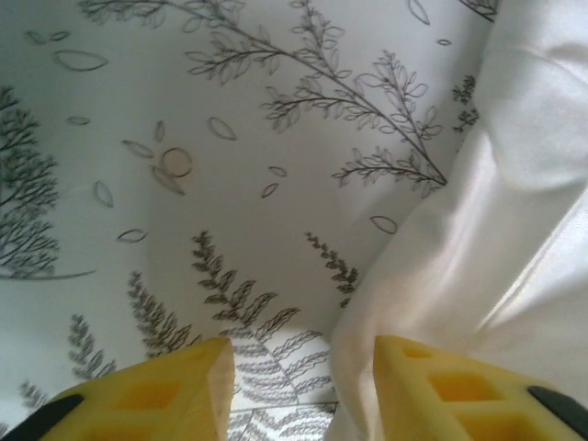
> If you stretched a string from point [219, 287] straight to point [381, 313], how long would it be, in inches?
1.8 in
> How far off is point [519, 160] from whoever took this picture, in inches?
4.1 in
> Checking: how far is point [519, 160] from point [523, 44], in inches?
1.4 in
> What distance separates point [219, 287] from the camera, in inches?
3.8 in
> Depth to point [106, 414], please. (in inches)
2.3 in
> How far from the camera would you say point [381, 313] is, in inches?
3.9 in
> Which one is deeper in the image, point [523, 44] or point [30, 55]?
point [523, 44]
